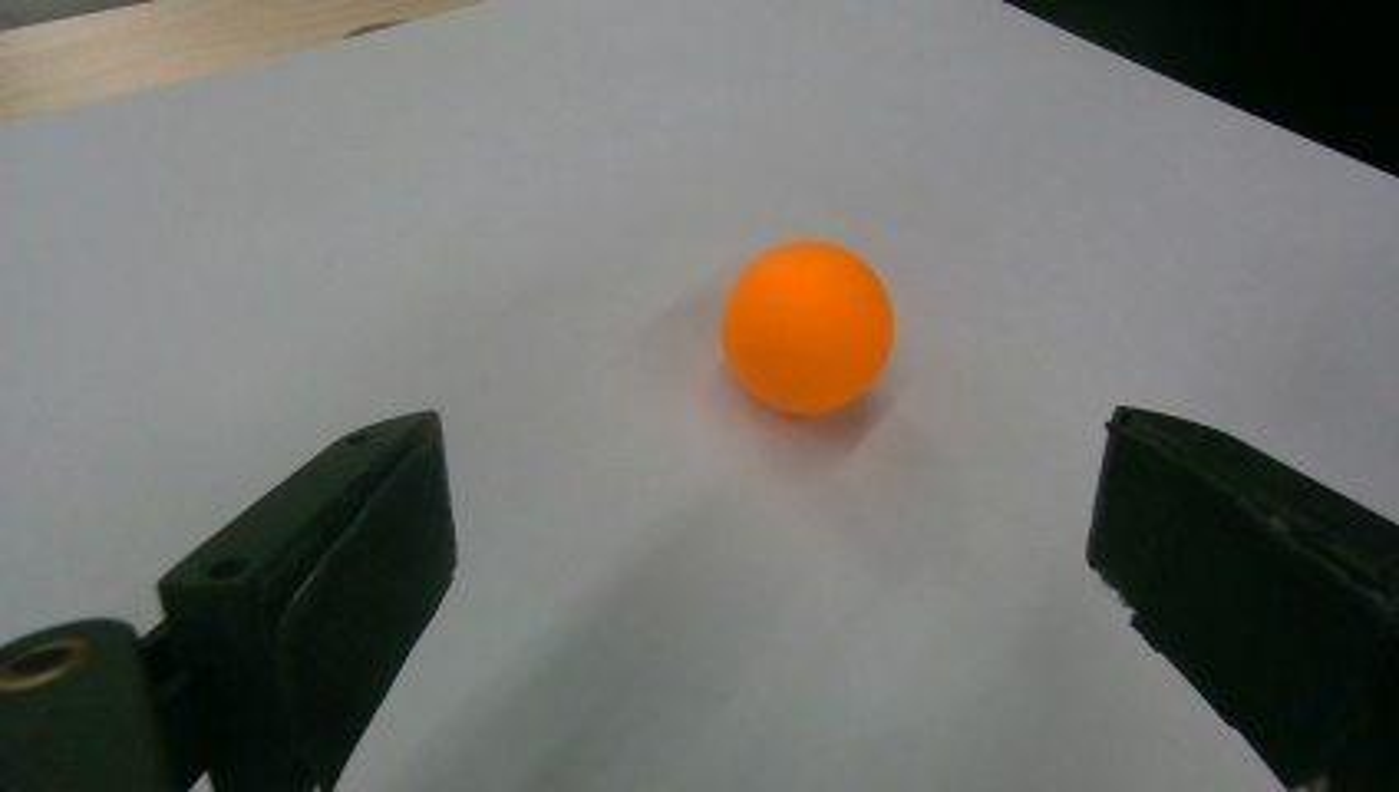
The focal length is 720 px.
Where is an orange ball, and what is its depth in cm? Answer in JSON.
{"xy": [806, 328], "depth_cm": 15.2}
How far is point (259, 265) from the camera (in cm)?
18.6
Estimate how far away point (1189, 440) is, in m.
0.072
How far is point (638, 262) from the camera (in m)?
0.205
